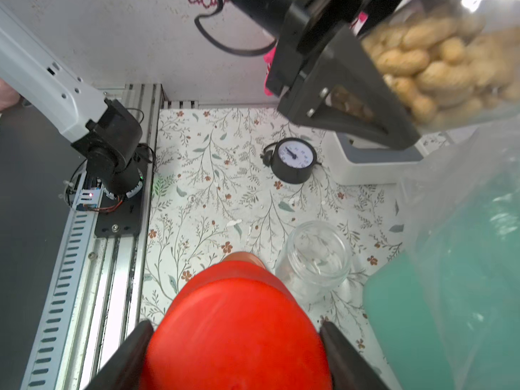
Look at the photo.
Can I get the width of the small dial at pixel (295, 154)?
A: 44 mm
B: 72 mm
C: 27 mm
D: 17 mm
B
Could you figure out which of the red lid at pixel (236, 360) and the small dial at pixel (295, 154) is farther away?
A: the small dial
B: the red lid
A
